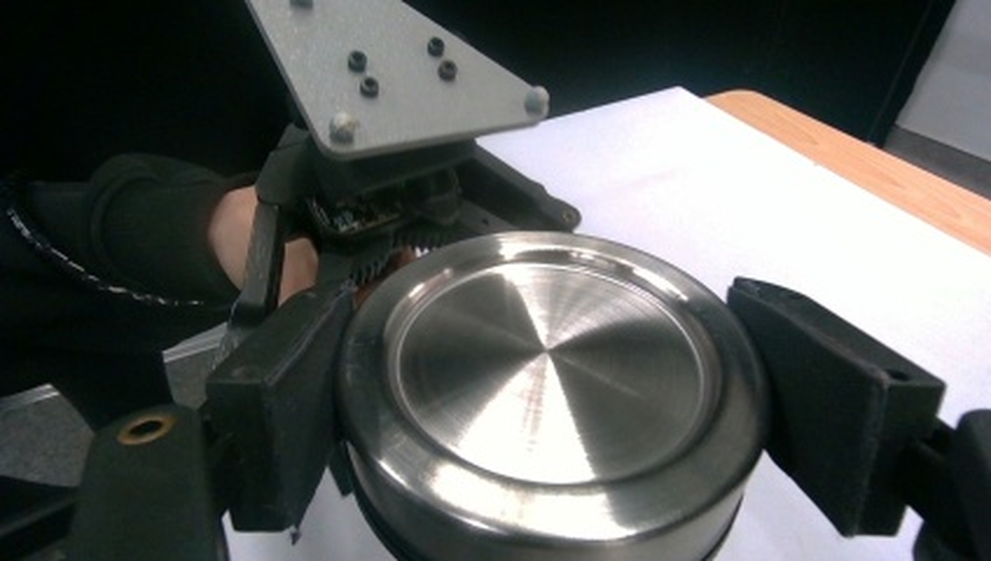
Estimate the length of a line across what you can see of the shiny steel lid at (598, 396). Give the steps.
Physical size ≈ 6.3 cm
Endpoints: (337, 396), (763, 396)
Size in the image = 763 - 337 = 426 px
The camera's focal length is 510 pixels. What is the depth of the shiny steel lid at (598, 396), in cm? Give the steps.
Depth = focal length * physical size / size in the image = 510 * 6.3 / 426 = 7.5 cm
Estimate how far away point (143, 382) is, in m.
0.47
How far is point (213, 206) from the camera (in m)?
0.24
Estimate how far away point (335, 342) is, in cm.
8.2
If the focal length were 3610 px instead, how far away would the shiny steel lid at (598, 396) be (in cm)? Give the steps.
Depth = focal length * physical size / size in the image = 3610 * 6.3 / 426 = 53.4 cm
